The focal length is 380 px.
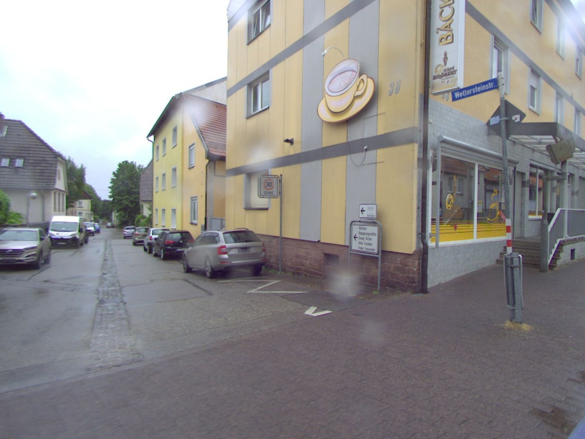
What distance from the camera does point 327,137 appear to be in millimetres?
10219

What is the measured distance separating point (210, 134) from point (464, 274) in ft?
51.7

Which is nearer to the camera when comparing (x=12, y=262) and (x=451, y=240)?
(x=451, y=240)

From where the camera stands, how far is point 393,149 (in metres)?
8.17

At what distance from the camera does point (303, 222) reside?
1123cm

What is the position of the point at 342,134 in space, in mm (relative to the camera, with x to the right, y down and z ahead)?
(1277, -2077, 9665)

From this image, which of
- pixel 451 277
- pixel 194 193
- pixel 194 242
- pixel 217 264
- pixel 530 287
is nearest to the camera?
pixel 530 287

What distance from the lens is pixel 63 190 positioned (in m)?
39.1

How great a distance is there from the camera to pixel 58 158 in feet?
116

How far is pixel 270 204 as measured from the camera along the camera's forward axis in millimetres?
13065

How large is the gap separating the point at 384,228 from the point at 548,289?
134 inches

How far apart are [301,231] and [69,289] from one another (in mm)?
6453

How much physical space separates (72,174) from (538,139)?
144 feet

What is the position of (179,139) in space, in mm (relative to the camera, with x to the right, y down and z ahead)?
(-7554, -5139, 25783)

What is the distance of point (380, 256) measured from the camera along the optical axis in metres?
8.25

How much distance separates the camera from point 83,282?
11868mm

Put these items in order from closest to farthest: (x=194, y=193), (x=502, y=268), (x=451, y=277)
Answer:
(x=451, y=277)
(x=502, y=268)
(x=194, y=193)

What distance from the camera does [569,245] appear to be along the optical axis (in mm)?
10415

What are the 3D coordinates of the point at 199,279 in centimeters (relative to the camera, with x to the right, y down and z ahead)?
(-276, 172, 1148)

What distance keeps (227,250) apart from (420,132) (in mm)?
6248

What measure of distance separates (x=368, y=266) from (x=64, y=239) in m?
27.3

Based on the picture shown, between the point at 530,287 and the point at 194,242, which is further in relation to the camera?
the point at 194,242

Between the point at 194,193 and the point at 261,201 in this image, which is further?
the point at 194,193
